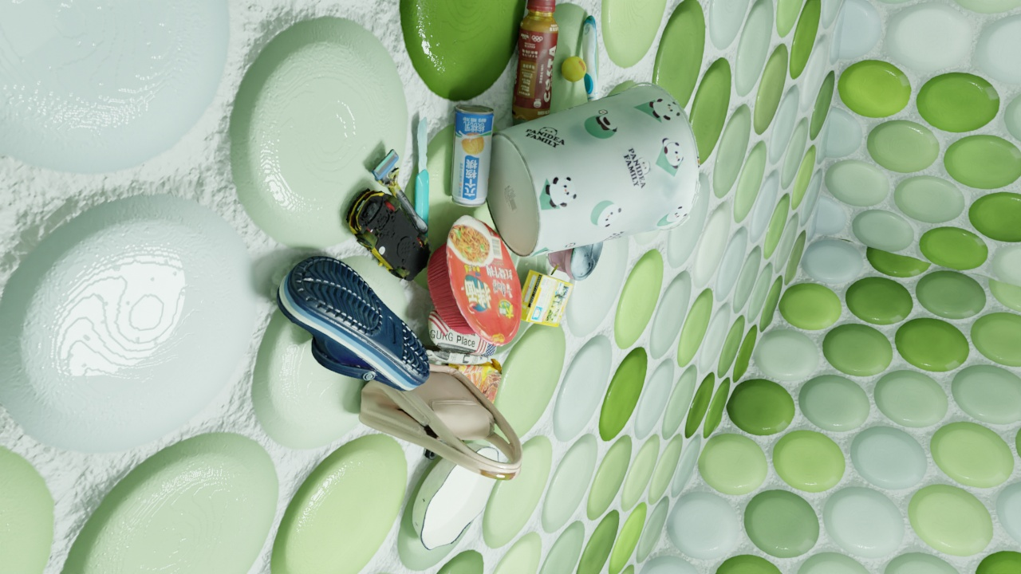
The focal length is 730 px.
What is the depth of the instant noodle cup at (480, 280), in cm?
106.4
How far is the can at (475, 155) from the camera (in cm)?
102.4
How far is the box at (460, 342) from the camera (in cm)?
111.5
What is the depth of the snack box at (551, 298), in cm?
131.1
